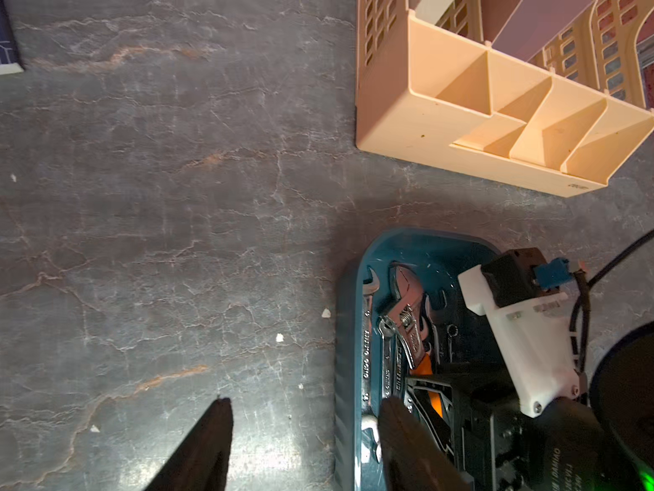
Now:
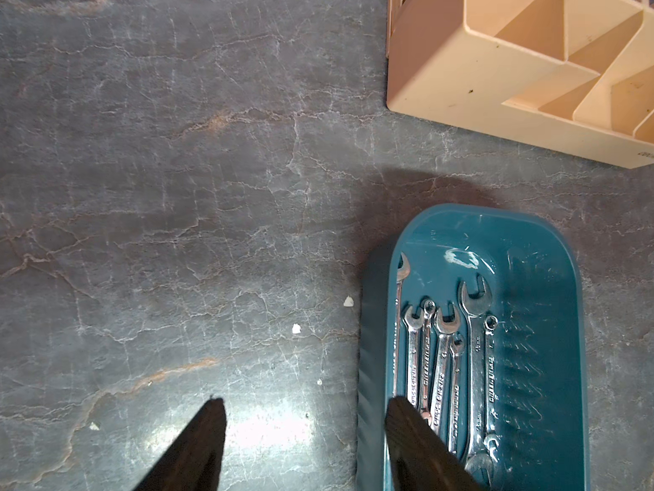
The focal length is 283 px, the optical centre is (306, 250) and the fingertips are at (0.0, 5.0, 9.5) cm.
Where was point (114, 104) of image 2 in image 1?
[123, 144]
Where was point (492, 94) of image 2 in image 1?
[440, 138]
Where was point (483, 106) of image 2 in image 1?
[434, 147]
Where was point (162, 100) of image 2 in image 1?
[165, 141]
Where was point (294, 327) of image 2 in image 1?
[278, 336]
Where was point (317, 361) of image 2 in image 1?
[299, 367]
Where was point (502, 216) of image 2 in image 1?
[454, 237]
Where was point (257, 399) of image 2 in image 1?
[245, 403]
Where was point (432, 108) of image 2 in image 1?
[394, 148]
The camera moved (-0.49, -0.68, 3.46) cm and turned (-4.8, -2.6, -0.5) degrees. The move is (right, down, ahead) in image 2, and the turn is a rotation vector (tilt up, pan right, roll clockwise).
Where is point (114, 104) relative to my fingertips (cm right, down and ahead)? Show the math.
In image 1: (123, 144)
Lens distortion: small
Without the rotation = (123, 144) rotated by (4.8, 2.6, 0.5) degrees = (136, 118)
Parallax in x = 136 − 114 = 22 px
Pixels from centre = 136 − 306 = -170 px
Depth = (focal length × move right − pixels from centre × move ahead) / parallax = (283 × (-0.49) − (-170) × 3.46) / 22 = (-138.67 − (-588.2)) / 22 = 449.53 / 22 = 20.4 cm
Right of the camera ≈ -13.9 cm
Down from the camera ≈ -9.9 cm
From the fingertips = (right, down, depth) − fingertips = (-13.9, -9.9, 20.4) − (0.0, 5.0, 9.5) = (-13.9, -14.9, 10.9) cm
Would closing now pinch that exact spot? no
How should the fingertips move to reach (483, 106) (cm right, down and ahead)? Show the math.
In image 1: (434, 147)
Lens distortion: small
Without the rotation = (434, 147) rotated by (4.8, 2.6, 0.5) degrees = (456, 118)
Parallax in x = 456 − 483 = -27 px
Pixels from centre = 456 − 306 = 150 px
Depth = (focal length × move right − pixels from centre × move ahead) / parallax = (283 × (-0.49) − 150 × 3.46) / (-27) = (-138.67 − 519) / (-27) = -657.67 / (-27) = 24.4 cm
Right of the camera ≈ 15.3 cm
Down from the camera ≈ -11.6 cm
From the fingertips = (right, down, depth) − fingertips = (15.3, -11.6, 24.4) − (0.0, 5.0, 9.5) = (15.3, -16.6, 14.9) cm
Would closing now pinch that exact spot? no
